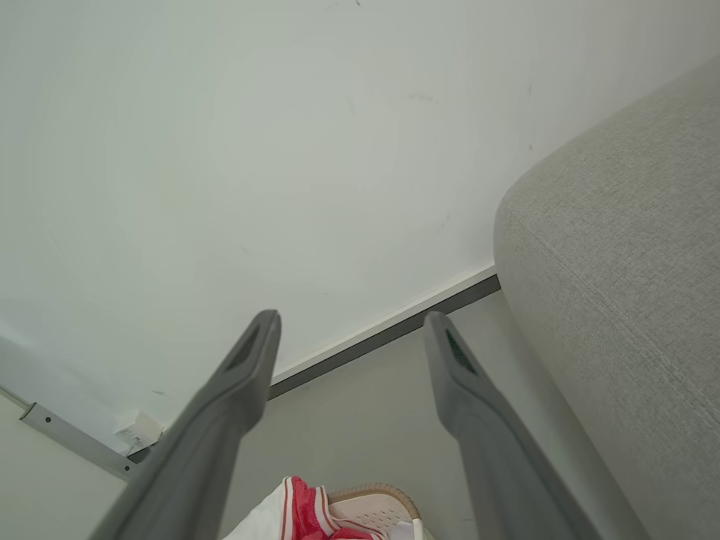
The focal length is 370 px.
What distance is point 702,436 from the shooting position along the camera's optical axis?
182 mm

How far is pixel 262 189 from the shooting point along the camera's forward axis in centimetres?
68.6

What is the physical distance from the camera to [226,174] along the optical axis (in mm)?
670

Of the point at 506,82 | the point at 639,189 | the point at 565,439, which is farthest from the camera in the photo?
the point at 506,82

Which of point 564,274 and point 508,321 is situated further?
point 508,321

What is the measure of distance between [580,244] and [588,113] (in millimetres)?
462

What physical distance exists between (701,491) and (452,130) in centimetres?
58.9

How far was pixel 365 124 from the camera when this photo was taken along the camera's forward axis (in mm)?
637

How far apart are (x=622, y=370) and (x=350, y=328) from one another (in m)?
0.650

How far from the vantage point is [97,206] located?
0.690 metres

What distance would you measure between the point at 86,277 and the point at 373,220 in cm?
61.8

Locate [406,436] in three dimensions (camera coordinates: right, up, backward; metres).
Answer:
(0.085, -0.307, -0.653)

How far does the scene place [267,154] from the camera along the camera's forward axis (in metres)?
0.656

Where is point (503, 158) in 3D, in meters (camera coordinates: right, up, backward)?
(0.256, 0.200, -0.674)

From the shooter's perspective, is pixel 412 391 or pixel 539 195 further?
pixel 412 391

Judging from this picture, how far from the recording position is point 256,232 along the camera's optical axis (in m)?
0.727

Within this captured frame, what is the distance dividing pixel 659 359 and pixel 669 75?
0.639 meters

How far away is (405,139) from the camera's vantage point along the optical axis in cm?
65.2

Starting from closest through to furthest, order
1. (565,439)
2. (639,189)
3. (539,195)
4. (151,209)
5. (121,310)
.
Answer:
(639,189) < (539,195) < (565,439) < (151,209) < (121,310)

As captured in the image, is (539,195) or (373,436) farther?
(373,436)

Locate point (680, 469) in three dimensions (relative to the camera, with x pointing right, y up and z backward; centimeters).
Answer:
(18.2, -11.2, -19.2)

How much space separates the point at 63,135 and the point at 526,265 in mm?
764

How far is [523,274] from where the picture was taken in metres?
0.381
